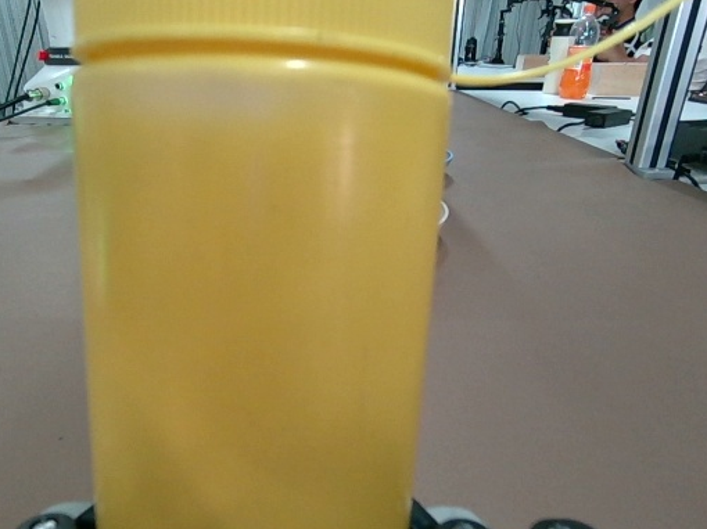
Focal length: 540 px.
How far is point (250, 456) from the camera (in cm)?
8.1
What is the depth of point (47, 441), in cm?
25.7
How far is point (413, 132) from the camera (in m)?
0.080
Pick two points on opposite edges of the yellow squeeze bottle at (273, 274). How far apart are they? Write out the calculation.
True span ≈ 5.7 cm
Edges: (82, 274), (433, 274)
Span in the image = 433 - 82 = 351 px
